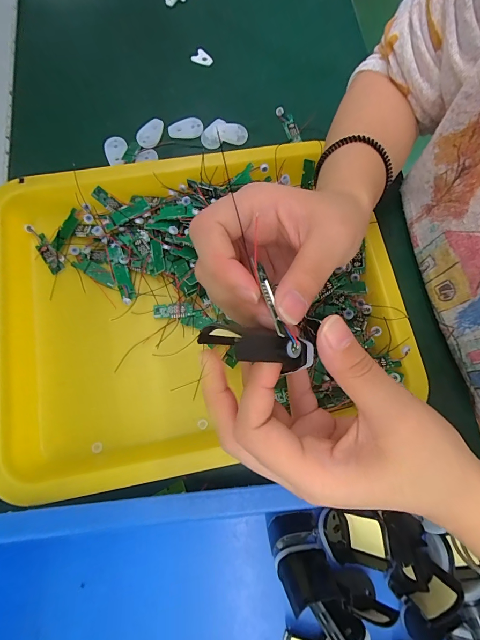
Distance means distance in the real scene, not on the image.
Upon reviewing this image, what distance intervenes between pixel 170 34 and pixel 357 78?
24.4 cm

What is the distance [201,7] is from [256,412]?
50.5 cm

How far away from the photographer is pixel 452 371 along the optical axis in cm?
28.0

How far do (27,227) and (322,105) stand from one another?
31.8cm

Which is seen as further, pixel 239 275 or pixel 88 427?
pixel 88 427

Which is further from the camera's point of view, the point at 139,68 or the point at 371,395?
the point at 139,68

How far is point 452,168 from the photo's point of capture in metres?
0.24

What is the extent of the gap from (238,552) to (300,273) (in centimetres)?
21.7

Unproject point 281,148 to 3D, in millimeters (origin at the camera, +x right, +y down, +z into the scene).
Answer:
(38, -158, 297)

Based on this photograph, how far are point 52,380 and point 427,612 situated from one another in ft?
1.04

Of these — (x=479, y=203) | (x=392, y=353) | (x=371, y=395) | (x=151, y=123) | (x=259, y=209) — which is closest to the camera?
(x=371, y=395)

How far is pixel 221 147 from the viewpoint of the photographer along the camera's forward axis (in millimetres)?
337

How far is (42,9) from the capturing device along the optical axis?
1.224 feet

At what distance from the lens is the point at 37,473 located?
9.22 inches

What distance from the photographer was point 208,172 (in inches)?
11.65

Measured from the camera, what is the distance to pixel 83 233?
0.29m

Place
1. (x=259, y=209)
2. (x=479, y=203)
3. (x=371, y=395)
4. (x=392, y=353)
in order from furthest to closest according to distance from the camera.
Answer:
(x=392, y=353) > (x=479, y=203) > (x=259, y=209) > (x=371, y=395)

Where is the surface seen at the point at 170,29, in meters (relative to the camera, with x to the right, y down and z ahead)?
(-0.081, -0.341, 0.379)

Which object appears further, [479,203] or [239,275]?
[479,203]

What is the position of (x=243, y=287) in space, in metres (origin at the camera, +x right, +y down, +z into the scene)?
(0.002, -0.014, 0.139)

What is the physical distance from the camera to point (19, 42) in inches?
13.91

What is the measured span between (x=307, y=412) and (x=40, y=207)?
28.9 cm

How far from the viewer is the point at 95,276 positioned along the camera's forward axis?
0.29 m
